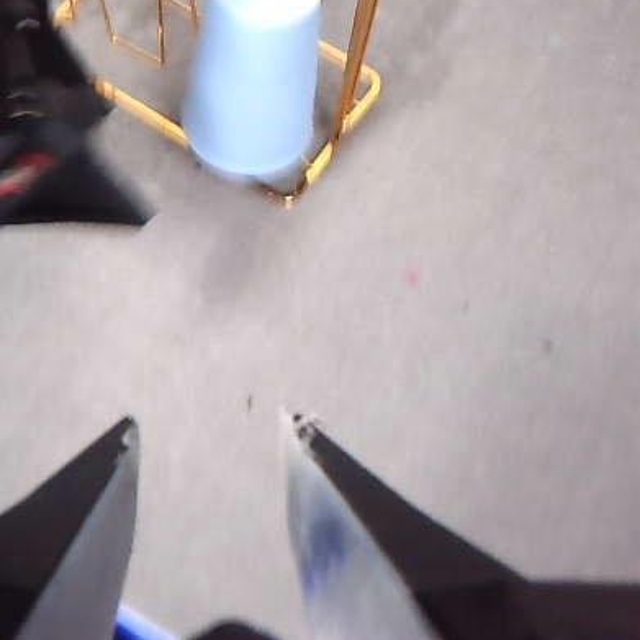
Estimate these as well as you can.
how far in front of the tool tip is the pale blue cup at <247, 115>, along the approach Looks like 315 mm.
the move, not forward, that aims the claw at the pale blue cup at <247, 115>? 14 mm to the right and 15 mm up.
